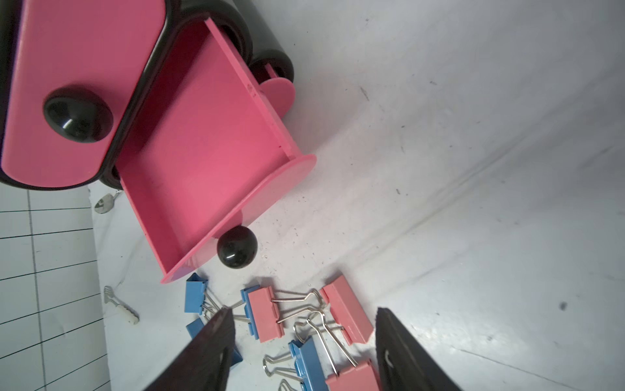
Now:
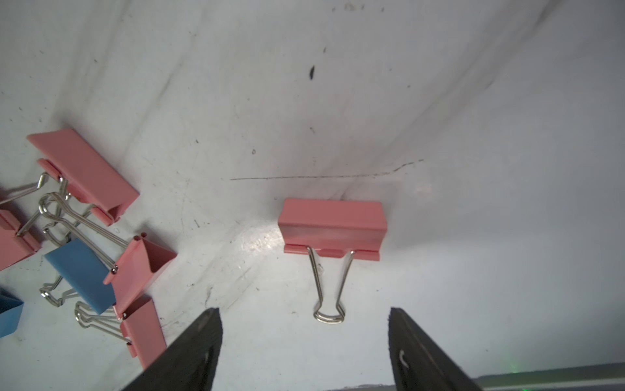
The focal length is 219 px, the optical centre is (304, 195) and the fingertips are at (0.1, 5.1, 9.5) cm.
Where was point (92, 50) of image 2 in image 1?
[377, 241]
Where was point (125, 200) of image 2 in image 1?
[370, 335]
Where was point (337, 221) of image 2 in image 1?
out of view
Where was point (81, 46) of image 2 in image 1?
[370, 238]
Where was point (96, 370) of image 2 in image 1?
out of view
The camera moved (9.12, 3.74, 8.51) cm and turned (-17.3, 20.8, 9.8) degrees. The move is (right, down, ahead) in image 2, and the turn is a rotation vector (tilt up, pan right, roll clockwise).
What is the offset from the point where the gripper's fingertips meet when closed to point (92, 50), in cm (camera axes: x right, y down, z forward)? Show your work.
Match in image 1: (377, 241)
Lens distortion: small
With the camera's turn undone = (377, 241) rotated by (17.3, -20.8, -9.8) degrees = (295, 167)
Parallax in x = 295 - 92 = 203 px
Pixels from centre = 295 - 304 = -9 px
Depth = (focal length * move right - pixels from centre * move ahead) / parallax = (219 * 9.12 - (-9) * 8.51) / 203 = (1997.28 - (-76.59)) / 203 = 2073.87 / 203 = 10.2 cm
Right of the camera: about -9.9 cm
Down from the camera: about -6.3 cm
From the fingertips = (right, down, depth) - fingertips = (-9.9, -6.3, 10.2) - (0.1, 5.1, 9.5) = (-10.0, -11.4, 0.7) cm
Between the fingers? no
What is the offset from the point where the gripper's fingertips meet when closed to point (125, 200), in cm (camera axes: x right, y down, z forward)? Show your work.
Match in image 1: (370, 335)
Lens distortion: small
With the camera's turn undone = (370, 335) rotated by (17.3, -20.8, -9.8) degrees = (299, 246)
Parallax in x = 299 - 125 = 174 px
Pixels from centre = 299 - 304 = -5 px
Depth = (focal length * move right - pixels from centre * move ahead) / parallax = (219 * 9.12 - (-5) * 8.51) / 174 = (1997.28 - (-42.55)) / 174 = 2039.83 / 174 = 11.7 cm
Right of the camera = (x - centre x) * depth / focal length = (125 - 304) * 11.7 / 219 = -9.6 cm
Down from the camera = (y - centre y) * depth / focal length = (200 - 195) * 11.7 / 219 = 0.3 cm
From the fingertips = (right, down, depth) - fingertips = (-9.6, 0.3, 11.7) - (0.1, 5.1, 9.5) = (-9.7, -4.8, 2.2) cm
Between the fingers? no
